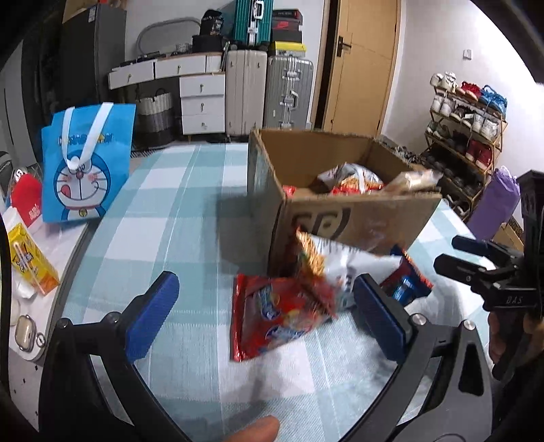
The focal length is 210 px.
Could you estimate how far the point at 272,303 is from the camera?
5.65 inches

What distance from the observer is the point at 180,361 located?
0.451 ft

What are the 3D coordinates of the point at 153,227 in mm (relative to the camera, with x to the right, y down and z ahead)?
(-158, 21, 264)

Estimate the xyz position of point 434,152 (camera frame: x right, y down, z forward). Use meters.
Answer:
(1.553, -0.557, 1.407)

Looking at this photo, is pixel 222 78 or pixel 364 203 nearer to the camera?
pixel 364 203

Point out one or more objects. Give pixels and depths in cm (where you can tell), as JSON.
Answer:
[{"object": "yellow drink carton", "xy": [31, 262]}, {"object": "open cardboard box", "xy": [357, 214], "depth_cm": 17.1}, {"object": "blue pack", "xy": [406, 282], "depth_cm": 15.4}, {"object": "white-and-orange bag", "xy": [326, 262], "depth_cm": 14.8}, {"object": "red snack bag", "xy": [272, 316], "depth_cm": 14.1}, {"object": "blue Doraemon tote", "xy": [85, 167]}]

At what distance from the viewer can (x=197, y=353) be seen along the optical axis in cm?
14.7

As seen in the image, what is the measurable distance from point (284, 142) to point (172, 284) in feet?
0.797

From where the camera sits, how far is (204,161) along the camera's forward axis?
16.59 inches

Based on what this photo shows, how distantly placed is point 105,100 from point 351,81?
7.786 ft

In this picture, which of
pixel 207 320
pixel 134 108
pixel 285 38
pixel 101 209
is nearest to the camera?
pixel 207 320

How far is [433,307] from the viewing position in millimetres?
179

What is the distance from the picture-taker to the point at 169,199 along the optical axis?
316 millimetres

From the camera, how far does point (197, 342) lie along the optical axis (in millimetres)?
156

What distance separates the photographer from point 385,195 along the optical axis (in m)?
0.165

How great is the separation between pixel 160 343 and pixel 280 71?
1.687 metres

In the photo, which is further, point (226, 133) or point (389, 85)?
point (389, 85)

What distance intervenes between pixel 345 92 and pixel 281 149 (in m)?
2.124
